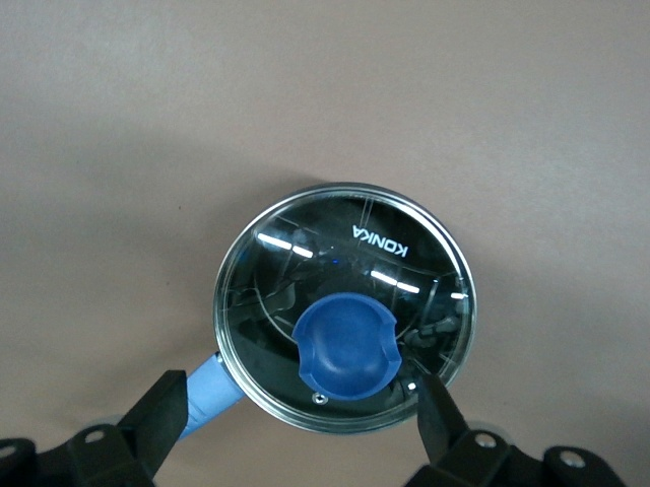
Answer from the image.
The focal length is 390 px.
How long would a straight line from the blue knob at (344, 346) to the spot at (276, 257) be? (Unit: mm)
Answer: Approx. 79 mm.
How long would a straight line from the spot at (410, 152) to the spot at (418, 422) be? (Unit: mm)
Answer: Approx. 223 mm.
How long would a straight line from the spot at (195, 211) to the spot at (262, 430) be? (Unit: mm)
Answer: Approx. 212 mm.
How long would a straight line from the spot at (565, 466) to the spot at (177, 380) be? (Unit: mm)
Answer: Approx. 122 mm.
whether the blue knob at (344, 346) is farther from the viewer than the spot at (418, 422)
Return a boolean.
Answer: True
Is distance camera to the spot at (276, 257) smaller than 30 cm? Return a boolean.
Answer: True
